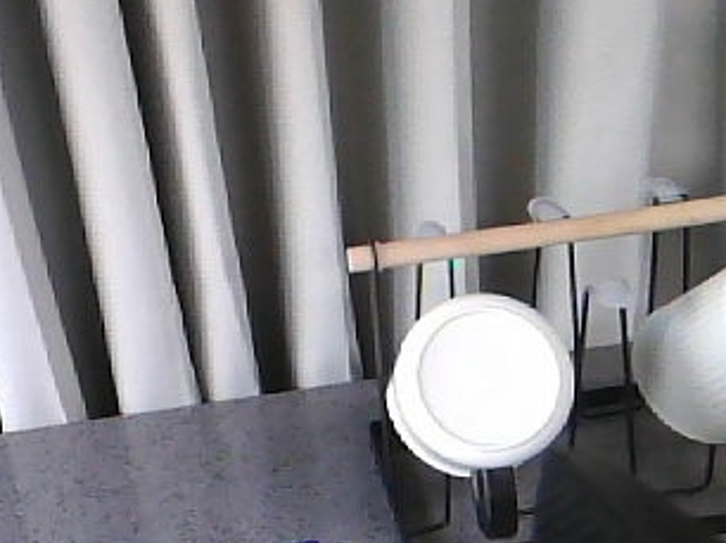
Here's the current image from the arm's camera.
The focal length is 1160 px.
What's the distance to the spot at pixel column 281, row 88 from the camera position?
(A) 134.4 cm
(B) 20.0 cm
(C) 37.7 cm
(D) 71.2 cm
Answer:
D
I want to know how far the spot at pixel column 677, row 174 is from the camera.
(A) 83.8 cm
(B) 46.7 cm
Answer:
A
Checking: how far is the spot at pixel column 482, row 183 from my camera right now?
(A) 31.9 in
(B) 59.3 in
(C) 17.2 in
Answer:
A
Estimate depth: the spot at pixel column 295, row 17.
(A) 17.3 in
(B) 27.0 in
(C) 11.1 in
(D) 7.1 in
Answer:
B
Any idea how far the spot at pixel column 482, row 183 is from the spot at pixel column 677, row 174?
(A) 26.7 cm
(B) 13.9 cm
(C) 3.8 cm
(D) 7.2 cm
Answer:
B
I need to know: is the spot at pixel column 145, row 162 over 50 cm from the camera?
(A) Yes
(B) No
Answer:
A
